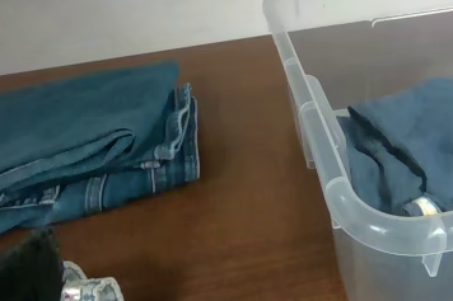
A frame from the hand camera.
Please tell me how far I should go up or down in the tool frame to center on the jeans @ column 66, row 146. Down: 10.5 cm.
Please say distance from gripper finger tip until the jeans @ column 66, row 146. 28.1 cm.
